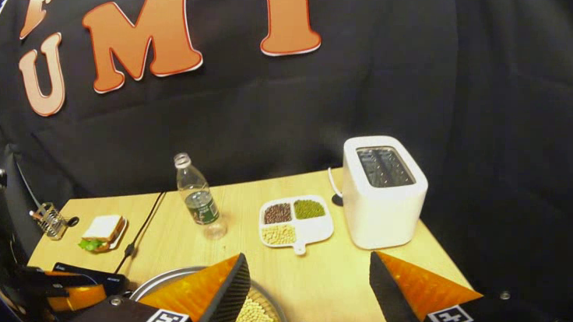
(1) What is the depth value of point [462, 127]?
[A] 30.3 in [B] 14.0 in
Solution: A
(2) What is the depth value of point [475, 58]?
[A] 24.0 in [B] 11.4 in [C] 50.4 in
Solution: A
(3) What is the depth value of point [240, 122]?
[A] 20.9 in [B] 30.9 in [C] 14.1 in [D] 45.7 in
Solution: B
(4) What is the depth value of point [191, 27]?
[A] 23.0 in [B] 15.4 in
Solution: A
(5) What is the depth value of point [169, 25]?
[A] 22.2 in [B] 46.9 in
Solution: A
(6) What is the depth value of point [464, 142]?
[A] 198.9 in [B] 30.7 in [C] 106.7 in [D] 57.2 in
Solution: B
